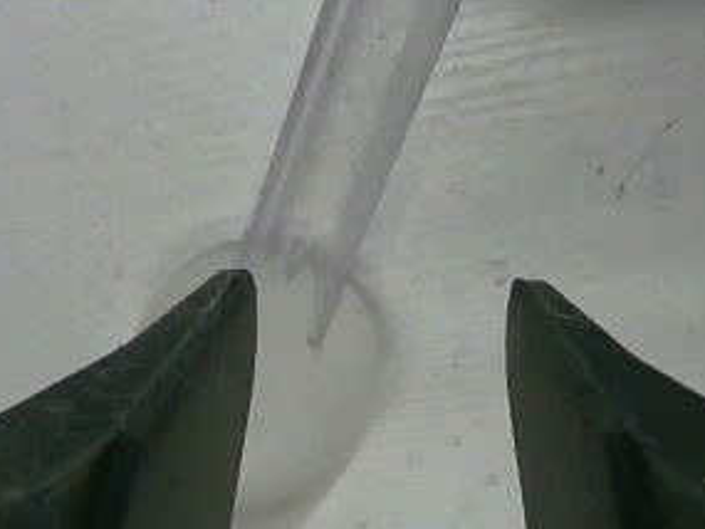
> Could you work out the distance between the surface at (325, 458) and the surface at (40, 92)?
Roughly 4.8 inches in a straight line.
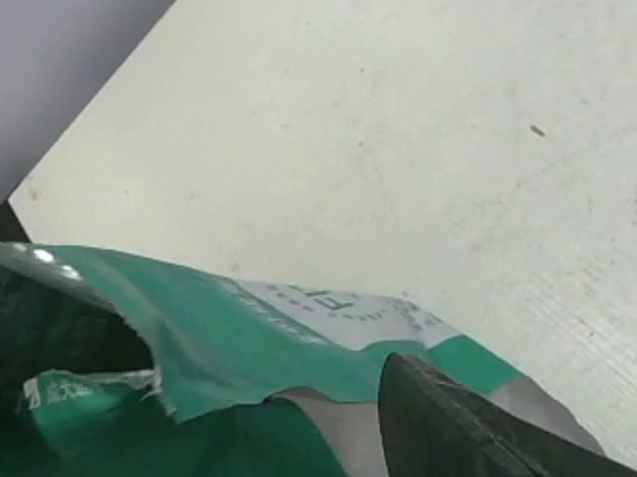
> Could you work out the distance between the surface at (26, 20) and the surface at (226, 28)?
Roughly 8.0 inches in a straight line.
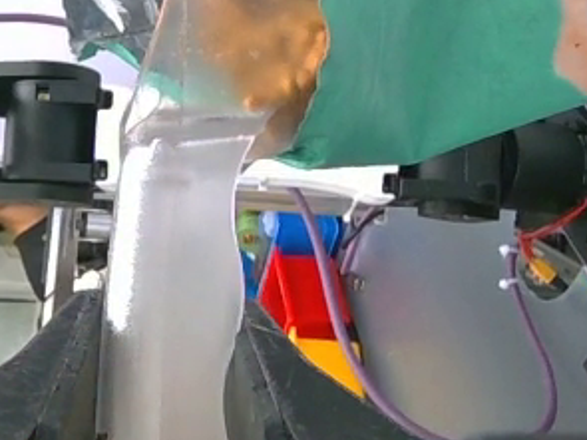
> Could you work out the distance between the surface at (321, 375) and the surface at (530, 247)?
Roughly 20.5 inches in a straight line.
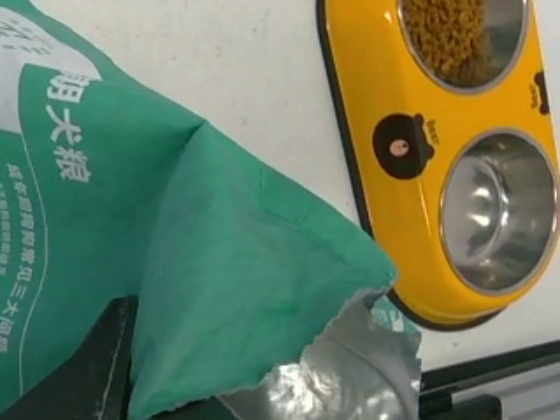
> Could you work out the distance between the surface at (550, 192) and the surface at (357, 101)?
Roughly 7.9 inches in a straight line.
